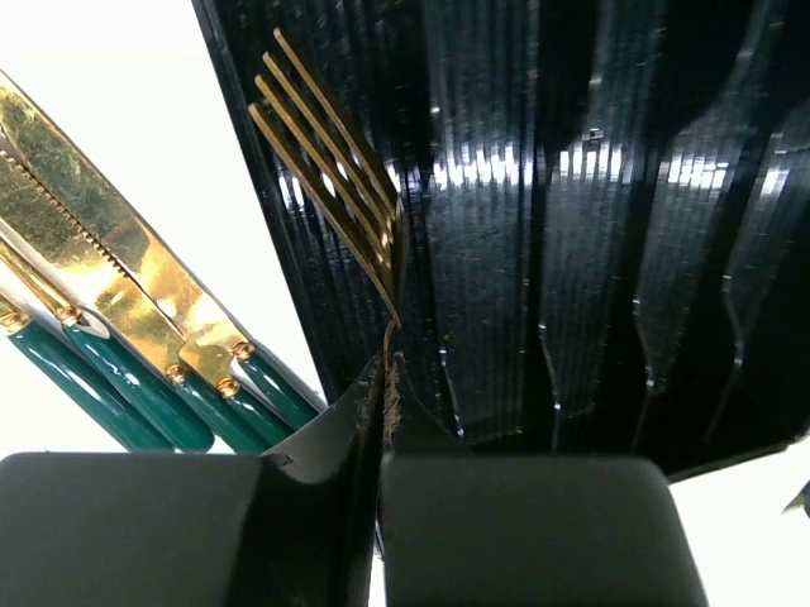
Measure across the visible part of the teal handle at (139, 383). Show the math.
True size ~ 1.3 cm
Endpoints: (126, 397), (152, 371)
Size in pixels = sqrt((152 - 126)**2 + (397 - 371)**2) = 37 px
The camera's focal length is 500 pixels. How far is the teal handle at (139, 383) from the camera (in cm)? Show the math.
Depth = focal length * true size / size in pixels = 500 * 1.3 / 37 = 17.6 cm
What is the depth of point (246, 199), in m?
0.159
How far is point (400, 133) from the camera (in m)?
0.152
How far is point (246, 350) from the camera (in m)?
0.192
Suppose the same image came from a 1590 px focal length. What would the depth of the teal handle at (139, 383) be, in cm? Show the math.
Depth = focal length * true size / size in pixels = 1590 * 1.3 / 37 = 55.9 cm
